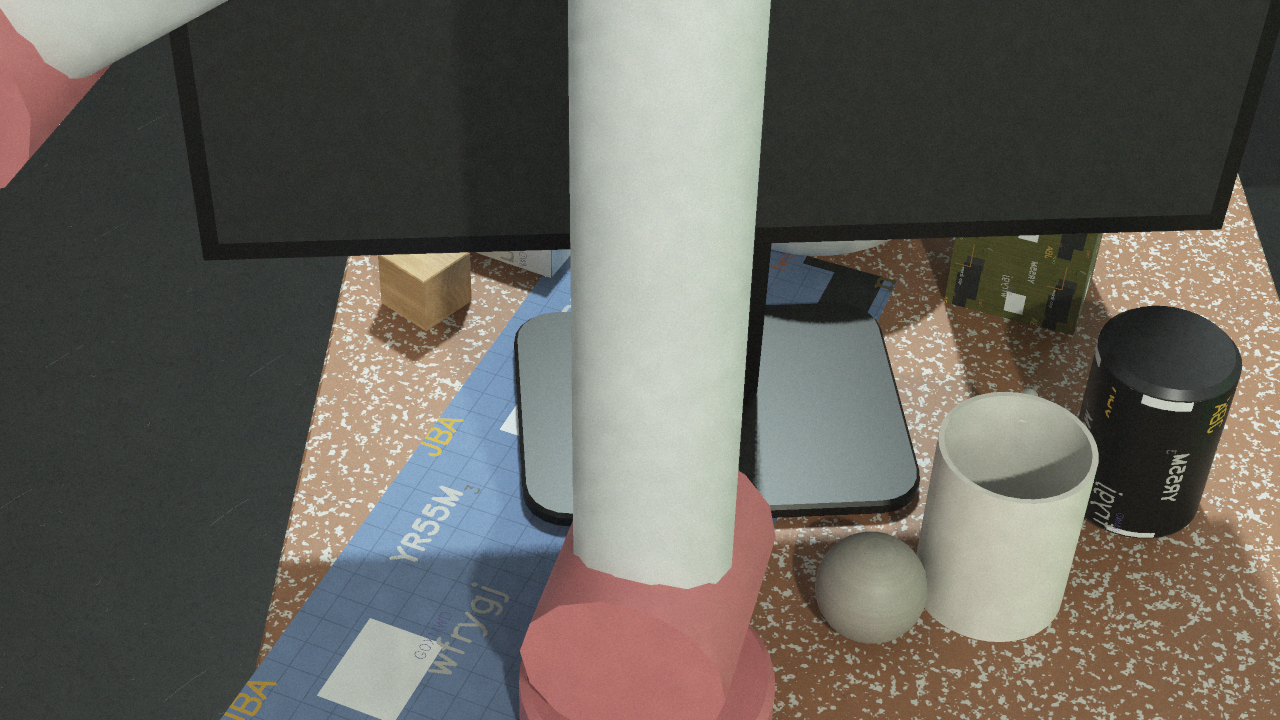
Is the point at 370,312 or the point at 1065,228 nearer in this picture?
the point at 1065,228

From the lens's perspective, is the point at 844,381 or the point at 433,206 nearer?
the point at 433,206

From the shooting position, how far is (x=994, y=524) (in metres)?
0.954

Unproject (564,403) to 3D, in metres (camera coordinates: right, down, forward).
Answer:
(-0.043, 0.025, 1.117)

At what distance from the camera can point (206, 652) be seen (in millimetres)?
2119

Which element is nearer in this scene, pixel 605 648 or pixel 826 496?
pixel 605 648

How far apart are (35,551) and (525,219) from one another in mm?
1386

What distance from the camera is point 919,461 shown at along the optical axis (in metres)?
1.105

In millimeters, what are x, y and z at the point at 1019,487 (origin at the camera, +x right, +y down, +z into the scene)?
(200, 67, 1036)

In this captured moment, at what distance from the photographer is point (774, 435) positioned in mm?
1102

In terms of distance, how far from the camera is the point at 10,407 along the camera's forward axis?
7.845 feet

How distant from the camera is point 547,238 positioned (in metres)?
1.026

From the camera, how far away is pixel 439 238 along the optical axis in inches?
40.16

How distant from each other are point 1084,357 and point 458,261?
1.242 ft

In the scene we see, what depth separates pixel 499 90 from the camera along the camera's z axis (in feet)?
3.153

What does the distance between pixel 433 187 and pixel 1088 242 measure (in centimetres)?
39.4

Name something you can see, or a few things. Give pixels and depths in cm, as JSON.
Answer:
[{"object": "block", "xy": [425, 285], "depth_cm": 115.1}, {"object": "ball", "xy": [871, 587], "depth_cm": 96.8}]

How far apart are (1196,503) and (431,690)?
0.423 meters
